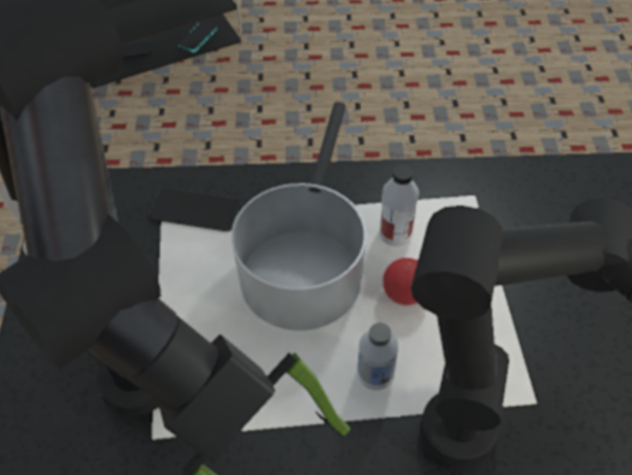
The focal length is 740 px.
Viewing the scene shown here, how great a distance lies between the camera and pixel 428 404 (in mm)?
1018

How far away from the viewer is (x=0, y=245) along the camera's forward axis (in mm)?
2098

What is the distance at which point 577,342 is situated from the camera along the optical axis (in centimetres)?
111.8

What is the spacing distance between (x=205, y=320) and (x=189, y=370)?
588 mm

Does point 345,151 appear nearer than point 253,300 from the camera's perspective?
No

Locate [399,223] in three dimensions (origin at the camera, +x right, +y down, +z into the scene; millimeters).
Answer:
(133, -21, 1184)

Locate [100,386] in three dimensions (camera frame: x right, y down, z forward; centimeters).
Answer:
(-30.2, 20.8, 104.0)

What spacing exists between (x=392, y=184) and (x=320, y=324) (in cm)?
24.2

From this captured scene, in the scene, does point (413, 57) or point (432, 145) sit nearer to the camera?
point (432, 145)

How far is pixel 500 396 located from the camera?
882mm

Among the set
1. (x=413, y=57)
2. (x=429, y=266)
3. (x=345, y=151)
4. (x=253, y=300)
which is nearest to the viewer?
(x=429, y=266)

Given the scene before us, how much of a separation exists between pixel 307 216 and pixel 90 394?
1.416 ft

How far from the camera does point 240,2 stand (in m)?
2.803

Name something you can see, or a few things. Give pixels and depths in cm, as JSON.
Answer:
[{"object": "pot", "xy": [301, 248], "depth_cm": 122.6}, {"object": "bottle", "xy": [398, 208], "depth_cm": 115.5}]

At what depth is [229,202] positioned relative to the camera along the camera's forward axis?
50.54 inches

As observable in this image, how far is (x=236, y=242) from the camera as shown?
3.714 feet

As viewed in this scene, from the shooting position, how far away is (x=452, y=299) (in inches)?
28.35

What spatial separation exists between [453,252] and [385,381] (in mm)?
401
